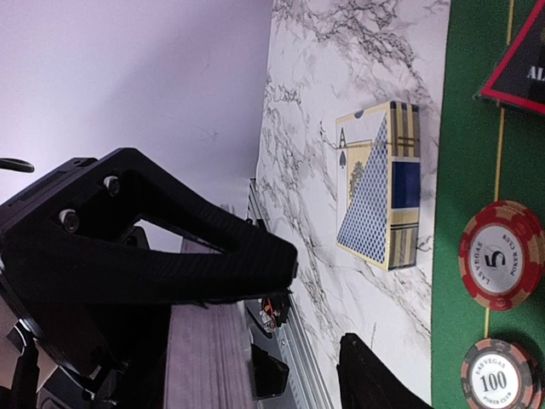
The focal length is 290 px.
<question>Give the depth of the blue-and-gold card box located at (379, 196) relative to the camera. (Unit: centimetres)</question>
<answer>15.2 cm</answer>
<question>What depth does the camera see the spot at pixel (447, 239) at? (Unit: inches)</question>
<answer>4.8 in</answer>
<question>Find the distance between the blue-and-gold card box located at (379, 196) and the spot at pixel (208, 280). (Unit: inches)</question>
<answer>4.6 in</answer>
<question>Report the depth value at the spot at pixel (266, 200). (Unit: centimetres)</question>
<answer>50.3 cm</answer>
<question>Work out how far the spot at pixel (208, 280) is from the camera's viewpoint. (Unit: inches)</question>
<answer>2.6 in</answer>
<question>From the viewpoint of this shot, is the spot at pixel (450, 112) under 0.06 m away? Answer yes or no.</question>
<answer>no</answer>
